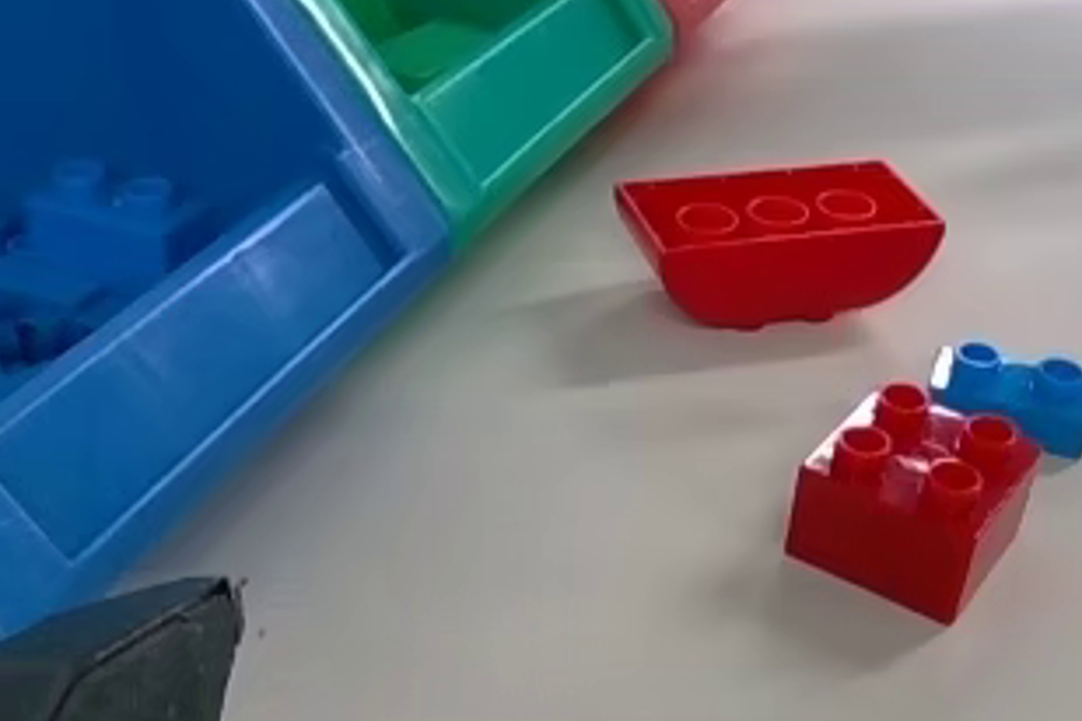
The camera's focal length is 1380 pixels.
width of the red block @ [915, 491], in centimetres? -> 3.5
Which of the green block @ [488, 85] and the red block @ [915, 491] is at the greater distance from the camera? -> green block
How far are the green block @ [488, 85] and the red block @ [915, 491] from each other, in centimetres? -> 13.1
